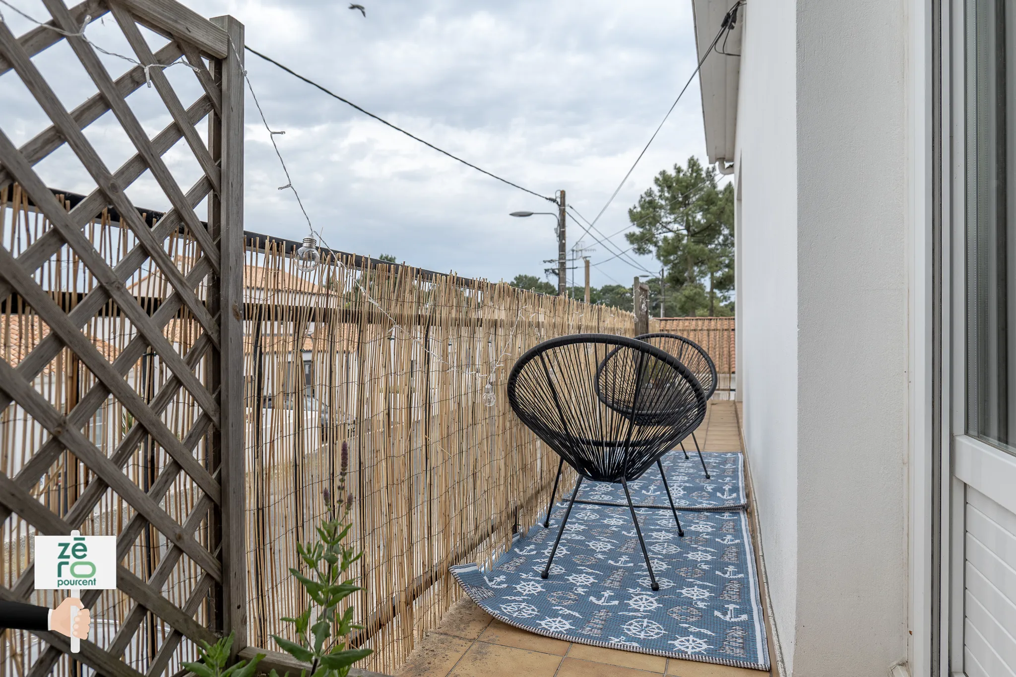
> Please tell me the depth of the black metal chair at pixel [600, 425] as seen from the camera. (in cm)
Roughly 302.0 cm.
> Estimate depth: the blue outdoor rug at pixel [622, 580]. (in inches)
111.1 in from the camera.
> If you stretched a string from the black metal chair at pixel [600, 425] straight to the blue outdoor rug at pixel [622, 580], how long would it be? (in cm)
Roughly 61.4 cm.
